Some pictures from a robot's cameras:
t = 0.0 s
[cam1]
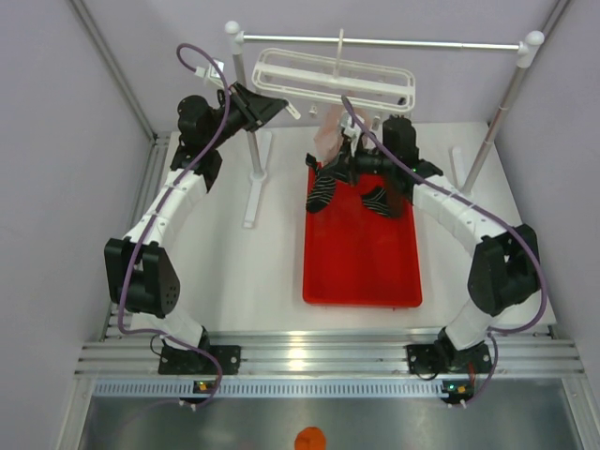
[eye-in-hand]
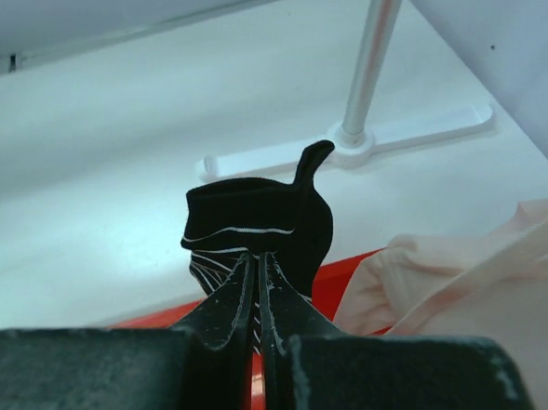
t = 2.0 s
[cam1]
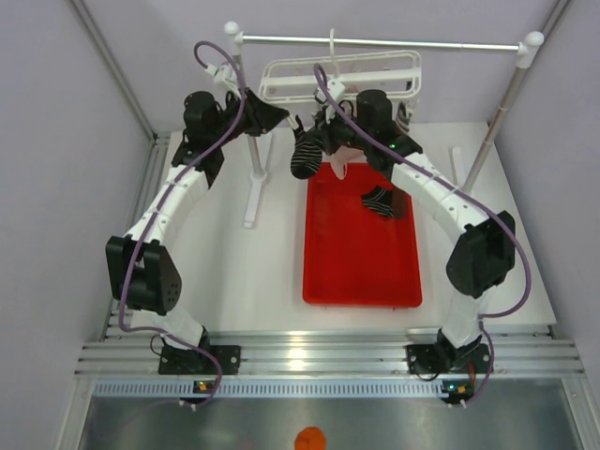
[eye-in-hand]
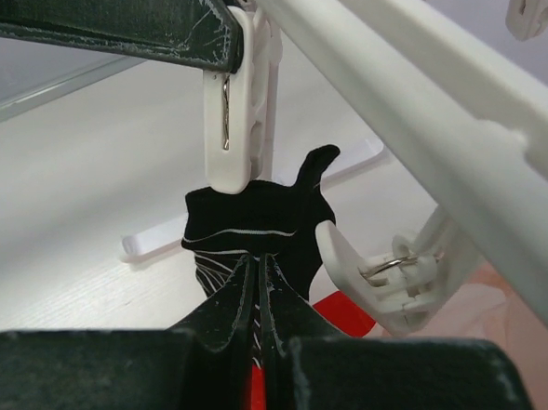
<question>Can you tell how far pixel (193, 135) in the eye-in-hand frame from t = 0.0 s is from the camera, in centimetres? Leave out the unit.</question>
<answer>48.6</answer>
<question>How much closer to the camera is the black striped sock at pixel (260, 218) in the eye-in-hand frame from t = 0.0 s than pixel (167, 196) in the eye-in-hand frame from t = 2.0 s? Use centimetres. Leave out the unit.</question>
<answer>33.9</answer>
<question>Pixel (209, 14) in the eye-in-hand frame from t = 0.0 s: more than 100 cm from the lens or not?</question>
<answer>No</answer>
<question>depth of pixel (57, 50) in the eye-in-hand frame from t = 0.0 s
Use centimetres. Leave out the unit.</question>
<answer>59.3</answer>
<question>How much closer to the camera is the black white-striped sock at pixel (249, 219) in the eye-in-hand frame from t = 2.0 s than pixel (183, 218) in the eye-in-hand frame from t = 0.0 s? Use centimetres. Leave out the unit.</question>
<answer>28.6</answer>
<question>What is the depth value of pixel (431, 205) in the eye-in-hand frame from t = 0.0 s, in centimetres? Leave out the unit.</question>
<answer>42.2</answer>
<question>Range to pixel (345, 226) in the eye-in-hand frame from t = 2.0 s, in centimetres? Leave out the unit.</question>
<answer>46.6</answer>
